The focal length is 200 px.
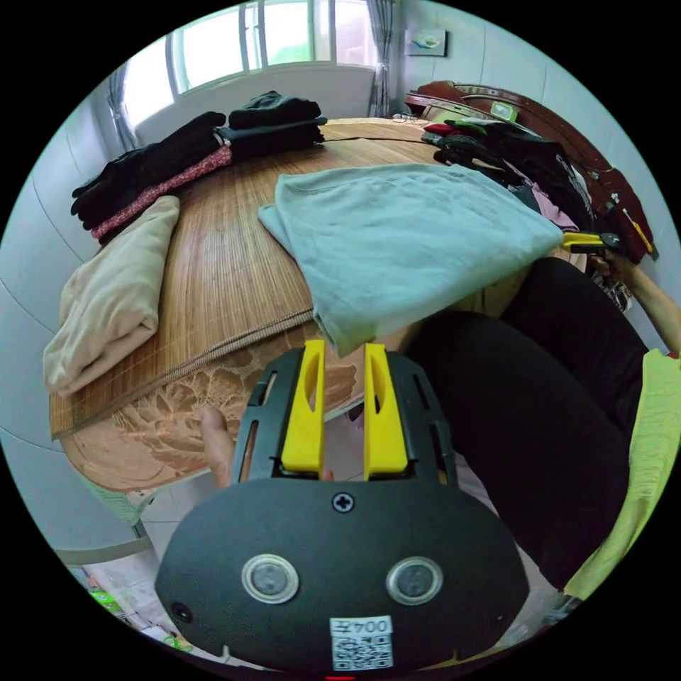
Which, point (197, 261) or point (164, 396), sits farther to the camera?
point (197, 261)

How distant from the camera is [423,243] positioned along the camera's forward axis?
22.8cm

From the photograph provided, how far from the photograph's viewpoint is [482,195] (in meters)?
0.312

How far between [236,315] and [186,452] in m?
0.236

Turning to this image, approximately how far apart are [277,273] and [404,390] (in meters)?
0.216

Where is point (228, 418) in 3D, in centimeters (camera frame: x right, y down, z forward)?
(-14.3, 8.8, 21.8)

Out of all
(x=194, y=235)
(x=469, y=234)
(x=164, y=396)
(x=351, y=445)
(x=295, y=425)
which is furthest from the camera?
(x=351, y=445)

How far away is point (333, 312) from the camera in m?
0.180

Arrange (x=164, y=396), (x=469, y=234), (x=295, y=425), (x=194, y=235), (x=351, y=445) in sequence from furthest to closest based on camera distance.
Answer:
(x=351, y=445), (x=194, y=235), (x=469, y=234), (x=164, y=396), (x=295, y=425)

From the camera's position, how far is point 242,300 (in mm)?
219

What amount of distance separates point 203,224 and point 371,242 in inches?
13.66

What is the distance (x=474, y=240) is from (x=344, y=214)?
0.650ft

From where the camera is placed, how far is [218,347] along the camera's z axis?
0.636ft

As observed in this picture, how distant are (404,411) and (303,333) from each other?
15.6 centimetres

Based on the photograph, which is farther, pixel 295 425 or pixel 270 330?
pixel 270 330

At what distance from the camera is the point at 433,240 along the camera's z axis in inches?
9.12

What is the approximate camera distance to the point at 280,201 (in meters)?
0.254

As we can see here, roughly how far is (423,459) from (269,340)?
187 millimetres

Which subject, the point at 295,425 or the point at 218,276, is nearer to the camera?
the point at 295,425

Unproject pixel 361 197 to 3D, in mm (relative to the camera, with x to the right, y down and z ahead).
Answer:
(32, -254, 285)

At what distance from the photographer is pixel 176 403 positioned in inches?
7.45

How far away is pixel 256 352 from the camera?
0.675 ft

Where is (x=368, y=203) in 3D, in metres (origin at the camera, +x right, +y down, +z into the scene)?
(0.043, -0.234, 0.278)
